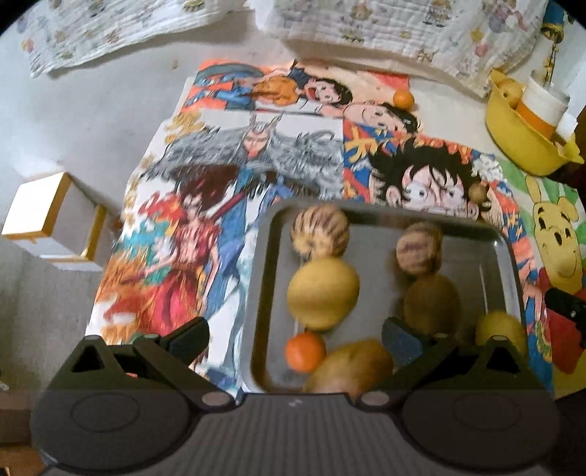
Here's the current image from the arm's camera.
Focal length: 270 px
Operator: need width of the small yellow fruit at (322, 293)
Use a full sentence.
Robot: The physical width of the small yellow fruit at (322, 293) comes out to 59 millimetres.
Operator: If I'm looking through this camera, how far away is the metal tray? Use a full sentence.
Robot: Relative to the camera, the metal tray sits at a depth of 263 millimetres.
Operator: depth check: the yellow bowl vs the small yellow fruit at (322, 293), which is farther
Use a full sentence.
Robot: Between the yellow bowl and the small yellow fruit at (322, 293), the more distant from the lens is the yellow bowl.
